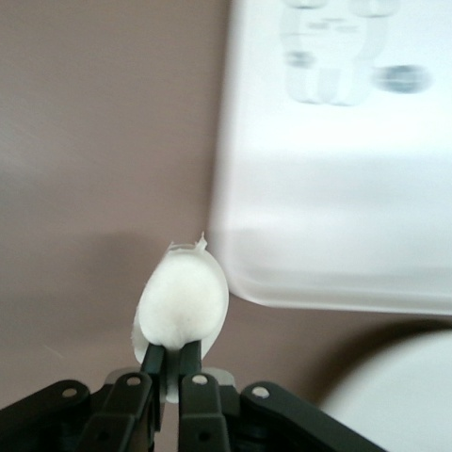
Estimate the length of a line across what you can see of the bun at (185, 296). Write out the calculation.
Physical size ~ 3.6 cm
Endpoints: (139, 300), (228, 293)
Size in the image = sqrt((228 - 139)**2 + (300 - 293)**2) = 89 px
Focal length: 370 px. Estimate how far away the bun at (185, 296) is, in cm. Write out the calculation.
Distance from the camera = focal length * physical size / size in the image = 370 * 3.6 / 89 = 15.0 cm
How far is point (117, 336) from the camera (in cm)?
23.0
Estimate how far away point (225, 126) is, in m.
0.210
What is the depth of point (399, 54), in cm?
20.6
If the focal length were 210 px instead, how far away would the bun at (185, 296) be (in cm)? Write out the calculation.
Distance from the camera = focal length * physical size / size in the image = 210 * 3.6 / 89 = 8.5 cm
